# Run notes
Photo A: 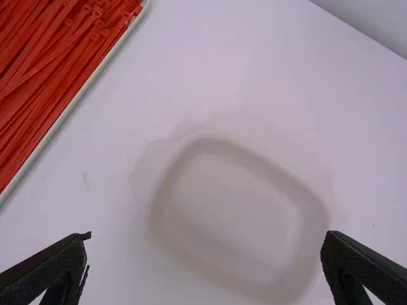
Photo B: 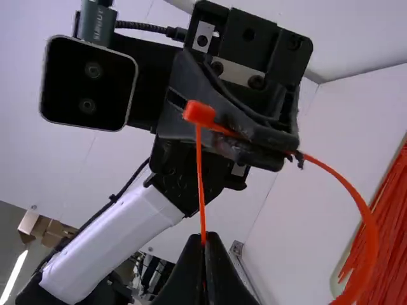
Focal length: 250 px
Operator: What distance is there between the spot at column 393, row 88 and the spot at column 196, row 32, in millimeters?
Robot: 599
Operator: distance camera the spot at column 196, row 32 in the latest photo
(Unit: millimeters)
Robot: 137
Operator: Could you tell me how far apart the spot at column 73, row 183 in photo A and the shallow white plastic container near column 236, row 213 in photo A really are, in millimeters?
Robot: 181
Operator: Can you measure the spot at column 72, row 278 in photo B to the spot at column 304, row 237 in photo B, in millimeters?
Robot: 525
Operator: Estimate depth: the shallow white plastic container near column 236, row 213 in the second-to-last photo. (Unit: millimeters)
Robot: 286
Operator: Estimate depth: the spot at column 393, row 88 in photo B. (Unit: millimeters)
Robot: 550
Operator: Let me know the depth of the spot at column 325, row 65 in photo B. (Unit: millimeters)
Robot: 763
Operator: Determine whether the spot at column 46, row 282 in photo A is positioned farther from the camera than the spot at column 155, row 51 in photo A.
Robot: Nope.
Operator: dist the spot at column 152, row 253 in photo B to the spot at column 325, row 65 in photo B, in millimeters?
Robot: 830
